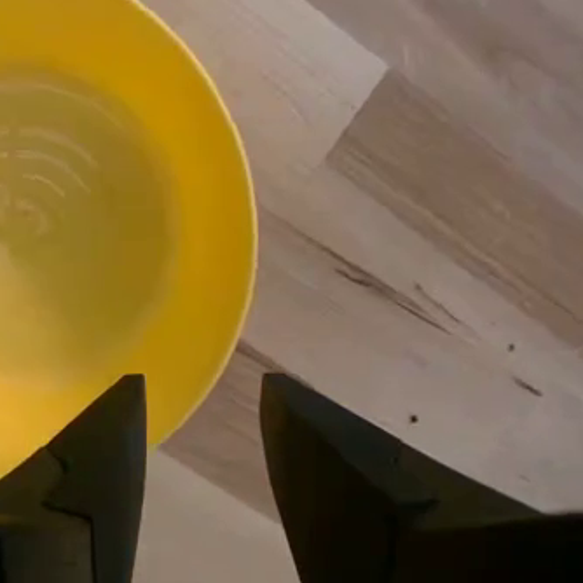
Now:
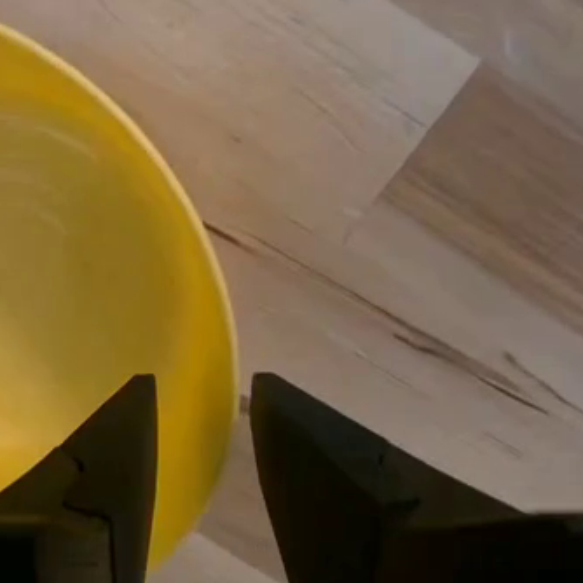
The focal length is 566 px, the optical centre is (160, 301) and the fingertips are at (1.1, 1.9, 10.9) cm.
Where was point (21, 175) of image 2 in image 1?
[42, 127]
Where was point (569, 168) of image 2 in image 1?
[449, 146]
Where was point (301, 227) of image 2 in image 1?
[267, 183]
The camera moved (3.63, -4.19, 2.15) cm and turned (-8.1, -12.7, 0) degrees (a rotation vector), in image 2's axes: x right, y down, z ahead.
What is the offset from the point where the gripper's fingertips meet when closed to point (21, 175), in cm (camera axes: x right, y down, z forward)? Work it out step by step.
Same point in image 1: (42, 127)
Lens distortion: small
With the camera's turn undone = (42, 127) rotated by (8.1, 12.7, 0) degrees = (166, 40)
Parallax in x = 166 − 21 = 145 px
Pixels from centre = 166 − 160 = 6 px
Depth = (focal length × move right − pixels from centre × move ahead) / parallax = (566 × 3.63 − 6 × 2.15) / 145 = (2054.58 − 12.9) / 145 = 2041.68 / 145 = 14.1 cm
Right of the camera = (x − centre x) × depth / focal length = (21 − 160) × 14.1 / 566 = -3.5 cm
Down from the camera = (y − centre y) × depth / focal length = (175 − 301) × 14.1 / 566 = -3.1 cm
From the fingertips = (right, down, depth) − fingertips = (-3.5, -3.1, 14.1) − (1.1, 1.9, 10.9) = (-4.6, -5.0, 3.2) cm
Between the fingers? no
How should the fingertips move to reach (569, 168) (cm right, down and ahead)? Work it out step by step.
Same point in image 1: (449, 146)
Lens distortion: small
With the camera's turn undone = (449, 146) rotated by (8.1, 12.7, 0) degrees = (655, 21)
Parallax in y = 21 − 168 = -147 px
Pixels from centre = 21 − 301 = -280 px
Depth = (focal length × move down − pixels from centre × move ahead) / parallax = (566 × (-4.19) − (-280) × 2.15) / (-147) = (-2371.54 − (-602)) / (-147) = -1769.54 / (-147) = 12.0 cm
Right of the camera ≈ 8.8 cm
Down from the camera ≈ -2.9 cm
From the fingertips = (right, down, depth) − fingertips = (8.8, -2.9, 12.0) − (1.1, 1.9, 10.9) = (7.7, -4.8, 1.1) cm
Between the fingers? no
